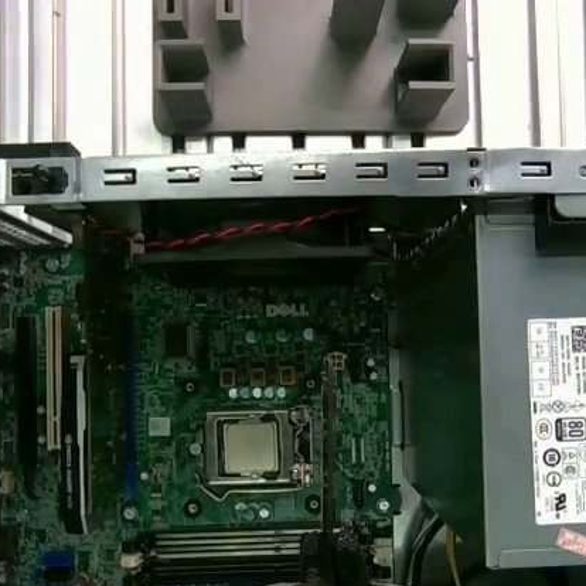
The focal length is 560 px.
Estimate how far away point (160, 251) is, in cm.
21.2
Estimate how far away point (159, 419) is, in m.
0.351
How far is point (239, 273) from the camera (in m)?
0.265
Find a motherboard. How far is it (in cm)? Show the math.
Position in the image: (173, 416)
Endpoints: (0, 448), (391, 452)
Size in pixels = √((391 − 0)² + (452 − 448)²) = 391 px
Physical size ≈ 24.4 cm
Depth = focal length × physical size / size in pixels = 560 × 24.4 / 391 = 34.9 cm
